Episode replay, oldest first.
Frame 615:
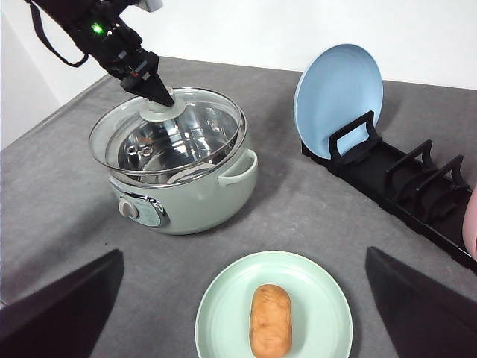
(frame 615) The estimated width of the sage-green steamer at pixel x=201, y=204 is 8.7 inches.
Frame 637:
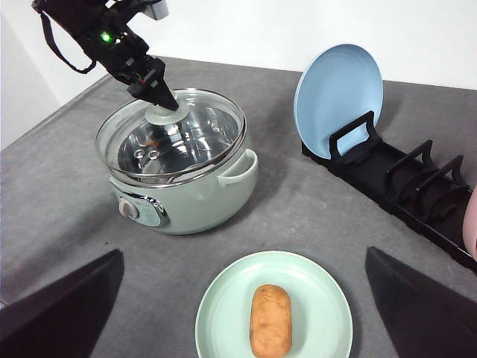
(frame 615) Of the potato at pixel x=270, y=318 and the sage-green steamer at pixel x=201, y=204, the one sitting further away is the sage-green steamer.
